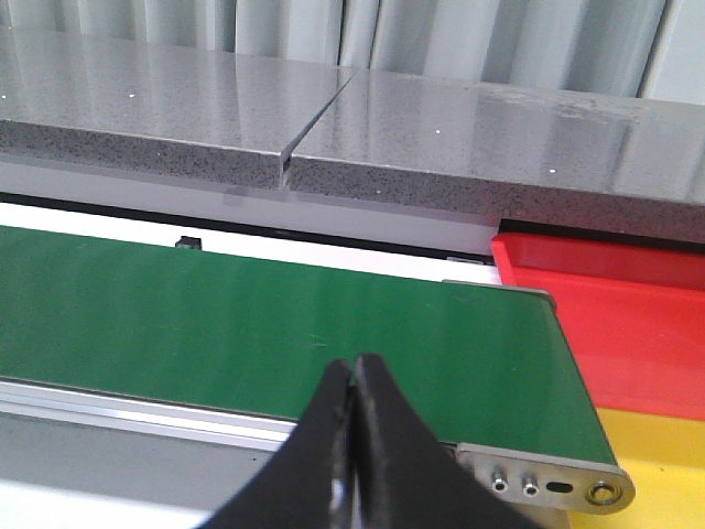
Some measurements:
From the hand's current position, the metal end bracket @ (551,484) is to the right.
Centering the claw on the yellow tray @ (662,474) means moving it 18.6 centimeters to the right and 17.2 centimeters down.
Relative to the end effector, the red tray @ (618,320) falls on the right.
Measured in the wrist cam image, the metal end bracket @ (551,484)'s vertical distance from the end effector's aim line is 11.6 centimeters down.
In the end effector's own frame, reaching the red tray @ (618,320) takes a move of 23.6 centimeters to the right, 15.8 centimeters down and 34.1 centimeters forward.
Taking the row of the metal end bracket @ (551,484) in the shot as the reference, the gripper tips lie above it.
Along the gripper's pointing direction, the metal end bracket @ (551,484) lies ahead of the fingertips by 9.9 centimeters.
